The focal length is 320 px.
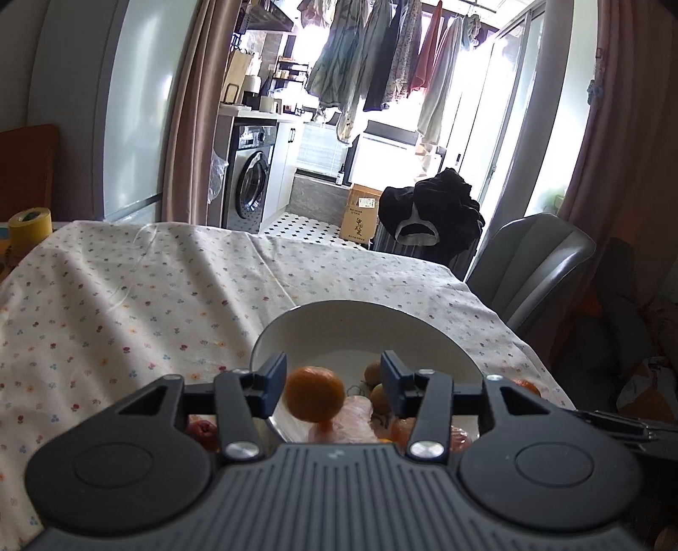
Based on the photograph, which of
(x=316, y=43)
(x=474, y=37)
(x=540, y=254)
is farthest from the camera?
(x=316, y=43)

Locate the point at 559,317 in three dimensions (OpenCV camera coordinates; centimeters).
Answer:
(95.3, 14.6, 108.1)

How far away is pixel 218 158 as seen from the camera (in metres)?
1.313

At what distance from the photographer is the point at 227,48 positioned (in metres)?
0.939

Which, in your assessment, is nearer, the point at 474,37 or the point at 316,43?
the point at 474,37

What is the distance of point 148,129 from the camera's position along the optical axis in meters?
0.838

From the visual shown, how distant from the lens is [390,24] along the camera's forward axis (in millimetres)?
1532

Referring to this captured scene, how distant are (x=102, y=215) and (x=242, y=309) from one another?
0.782m

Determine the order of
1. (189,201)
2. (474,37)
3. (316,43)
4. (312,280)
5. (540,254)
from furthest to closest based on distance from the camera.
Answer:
1. (316,43)
2. (474,37)
3. (189,201)
4. (540,254)
5. (312,280)

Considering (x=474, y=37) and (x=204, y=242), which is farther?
(x=474, y=37)

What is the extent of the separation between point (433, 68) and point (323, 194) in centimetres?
146.0

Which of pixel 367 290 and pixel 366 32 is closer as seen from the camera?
pixel 367 290

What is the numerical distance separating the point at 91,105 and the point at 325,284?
0.883m

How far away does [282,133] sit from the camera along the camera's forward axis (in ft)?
6.822

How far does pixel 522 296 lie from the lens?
85.2 centimetres

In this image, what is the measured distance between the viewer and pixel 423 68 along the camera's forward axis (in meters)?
1.617

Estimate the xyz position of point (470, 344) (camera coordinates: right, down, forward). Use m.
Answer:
(0.173, 0.078, 0.369)

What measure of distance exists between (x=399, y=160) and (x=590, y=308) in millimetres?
1954

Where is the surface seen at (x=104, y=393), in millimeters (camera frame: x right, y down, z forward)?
(-181, 87, 188)

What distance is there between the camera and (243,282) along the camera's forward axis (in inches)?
14.93

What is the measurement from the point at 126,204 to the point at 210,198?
600mm

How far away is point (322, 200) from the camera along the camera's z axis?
275.3cm

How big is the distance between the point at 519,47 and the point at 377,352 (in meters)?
1.851
